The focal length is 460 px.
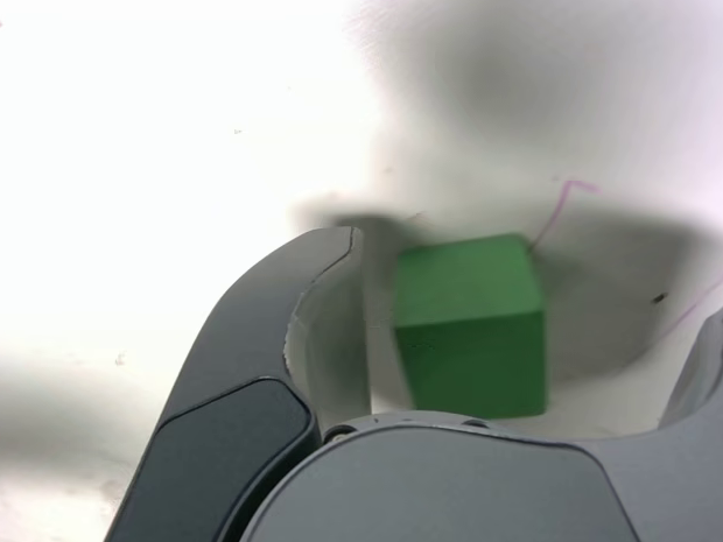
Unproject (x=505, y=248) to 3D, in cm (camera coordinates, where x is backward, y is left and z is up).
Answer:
(-13.9, -4.4, 0.7)

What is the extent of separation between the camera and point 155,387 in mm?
208

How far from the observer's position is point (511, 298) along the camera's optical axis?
4.75 inches

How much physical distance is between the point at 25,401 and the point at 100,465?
0.056 m

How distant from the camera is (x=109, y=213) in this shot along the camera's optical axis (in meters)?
0.158

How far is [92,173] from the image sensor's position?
150 mm

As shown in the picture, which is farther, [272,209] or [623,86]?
[272,209]

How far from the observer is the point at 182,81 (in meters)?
0.130

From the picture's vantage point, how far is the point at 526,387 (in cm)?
12.8

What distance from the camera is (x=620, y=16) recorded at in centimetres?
11.0

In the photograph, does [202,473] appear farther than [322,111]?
No

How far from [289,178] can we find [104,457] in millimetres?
208

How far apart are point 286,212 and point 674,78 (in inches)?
4.48

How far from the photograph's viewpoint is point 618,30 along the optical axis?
0.112 meters

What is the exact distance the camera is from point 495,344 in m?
0.121

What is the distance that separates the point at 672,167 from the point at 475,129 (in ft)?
0.185

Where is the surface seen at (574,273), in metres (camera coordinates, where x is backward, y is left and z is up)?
(-0.150, -0.070, -0.001)

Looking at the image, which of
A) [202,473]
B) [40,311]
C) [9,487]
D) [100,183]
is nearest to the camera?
[202,473]

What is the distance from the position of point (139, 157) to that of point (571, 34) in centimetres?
13.0

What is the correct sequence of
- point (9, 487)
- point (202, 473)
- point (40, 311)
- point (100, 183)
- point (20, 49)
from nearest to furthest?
point (202, 473)
point (20, 49)
point (100, 183)
point (40, 311)
point (9, 487)

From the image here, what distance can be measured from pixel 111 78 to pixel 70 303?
3.90 inches

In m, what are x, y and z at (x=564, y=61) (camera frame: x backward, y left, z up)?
(-0.117, -0.052, 0.054)

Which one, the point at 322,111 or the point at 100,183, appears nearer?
the point at 322,111
